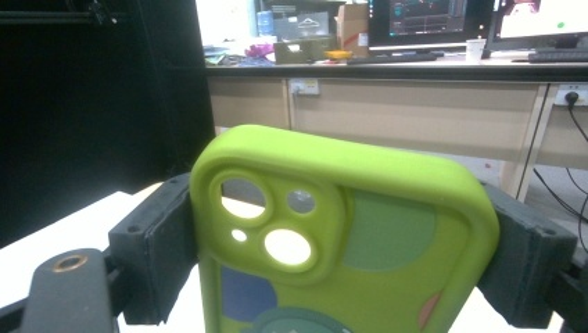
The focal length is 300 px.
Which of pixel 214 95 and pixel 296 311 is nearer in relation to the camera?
pixel 296 311

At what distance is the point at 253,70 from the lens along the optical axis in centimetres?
141.6

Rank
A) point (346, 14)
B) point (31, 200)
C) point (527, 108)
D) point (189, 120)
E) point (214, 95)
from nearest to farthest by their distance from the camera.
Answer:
point (31, 200)
point (527, 108)
point (189, 120)
point (346, 14)
point (214, 95)

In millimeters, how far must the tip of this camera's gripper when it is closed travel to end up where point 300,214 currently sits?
35

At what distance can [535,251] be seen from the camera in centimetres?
6.7

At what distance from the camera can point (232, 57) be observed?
6.488 feet

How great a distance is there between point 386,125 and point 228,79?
1.016m

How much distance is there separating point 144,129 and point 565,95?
1810mm

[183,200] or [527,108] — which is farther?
[527,108]

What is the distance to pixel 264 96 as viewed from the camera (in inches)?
72.11

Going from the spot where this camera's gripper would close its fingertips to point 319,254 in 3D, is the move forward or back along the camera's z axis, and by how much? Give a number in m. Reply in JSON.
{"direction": "back", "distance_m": 0.032}

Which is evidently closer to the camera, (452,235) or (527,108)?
(452,235)

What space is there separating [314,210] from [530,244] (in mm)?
50

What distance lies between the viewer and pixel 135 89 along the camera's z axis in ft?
4.726

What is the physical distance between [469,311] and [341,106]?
4.599 feet

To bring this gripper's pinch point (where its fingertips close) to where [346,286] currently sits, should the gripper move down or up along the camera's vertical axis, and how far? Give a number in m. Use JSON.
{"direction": "down", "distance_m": 0.027}

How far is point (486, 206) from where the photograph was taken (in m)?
0.070

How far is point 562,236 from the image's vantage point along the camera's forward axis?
65 millimetres

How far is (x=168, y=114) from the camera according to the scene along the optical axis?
1.483 metres

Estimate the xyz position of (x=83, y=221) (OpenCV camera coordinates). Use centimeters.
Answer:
(-36.8, 9.6, 52.5)

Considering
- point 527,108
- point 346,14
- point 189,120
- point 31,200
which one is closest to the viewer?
point 31,200

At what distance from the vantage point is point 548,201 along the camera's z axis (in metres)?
1.527

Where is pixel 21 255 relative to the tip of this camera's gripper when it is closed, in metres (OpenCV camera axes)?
(-0.418, 0.128, 0.338)

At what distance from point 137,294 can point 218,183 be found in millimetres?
32

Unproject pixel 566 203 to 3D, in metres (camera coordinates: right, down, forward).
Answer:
(1.363, 0.182, 1.495)

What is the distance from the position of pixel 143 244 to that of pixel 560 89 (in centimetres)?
152.0

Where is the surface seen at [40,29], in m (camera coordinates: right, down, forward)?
(-0.901, -0.488, 1.067)
